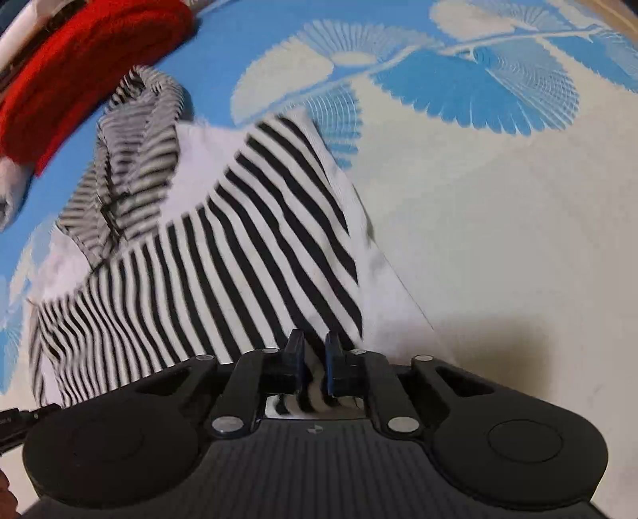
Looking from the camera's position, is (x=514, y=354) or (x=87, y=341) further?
(x=87, y=341)

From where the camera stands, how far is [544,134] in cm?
18.9

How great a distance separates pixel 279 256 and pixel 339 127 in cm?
13.0

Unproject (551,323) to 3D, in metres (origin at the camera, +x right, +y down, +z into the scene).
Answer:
(0.152, 0.035, 0.148)

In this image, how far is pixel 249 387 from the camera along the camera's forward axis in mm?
73

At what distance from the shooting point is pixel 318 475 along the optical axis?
44 mm

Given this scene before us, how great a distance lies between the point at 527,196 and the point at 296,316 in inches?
7.53

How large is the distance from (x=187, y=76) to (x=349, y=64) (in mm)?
291

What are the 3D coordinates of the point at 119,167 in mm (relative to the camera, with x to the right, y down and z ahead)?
(-262, -134, 313)

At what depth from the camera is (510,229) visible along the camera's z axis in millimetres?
175

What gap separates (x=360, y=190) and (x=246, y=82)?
241 mm

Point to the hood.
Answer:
(135, 151)

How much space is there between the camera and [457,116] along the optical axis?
0.217 meters

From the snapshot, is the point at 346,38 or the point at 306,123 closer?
the point at 306,123

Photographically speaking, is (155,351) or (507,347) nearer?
(507,347)

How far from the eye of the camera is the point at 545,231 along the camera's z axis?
0.167 m

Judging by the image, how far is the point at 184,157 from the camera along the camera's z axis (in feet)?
0.944

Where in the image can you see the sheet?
(498, 239)

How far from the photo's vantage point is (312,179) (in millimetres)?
221
